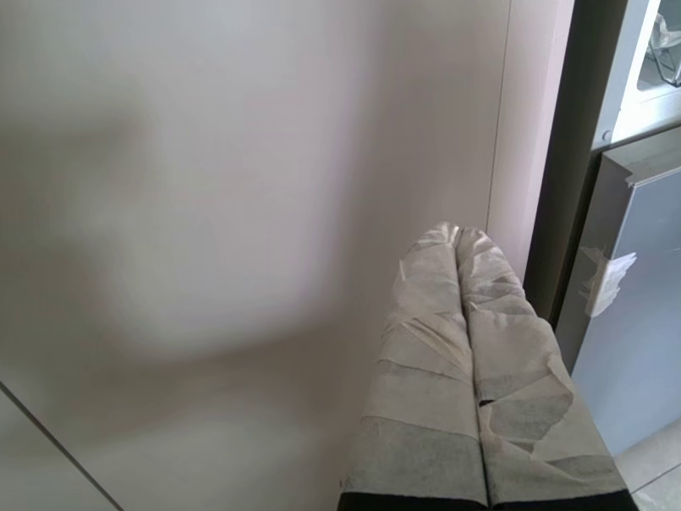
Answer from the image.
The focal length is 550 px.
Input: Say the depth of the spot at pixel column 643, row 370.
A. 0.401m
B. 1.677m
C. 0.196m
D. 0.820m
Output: D. 0.820m
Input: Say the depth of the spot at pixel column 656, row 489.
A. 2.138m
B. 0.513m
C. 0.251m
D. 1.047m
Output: D. 1.047m
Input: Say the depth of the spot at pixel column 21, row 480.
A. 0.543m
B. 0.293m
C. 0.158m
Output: A. 0.543m
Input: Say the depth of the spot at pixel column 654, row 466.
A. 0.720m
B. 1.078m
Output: B. 1.078m
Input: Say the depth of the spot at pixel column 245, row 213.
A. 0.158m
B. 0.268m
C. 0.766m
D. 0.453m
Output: D. 0.453m
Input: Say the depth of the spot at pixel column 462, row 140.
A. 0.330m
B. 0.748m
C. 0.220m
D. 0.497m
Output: D. 0.497m
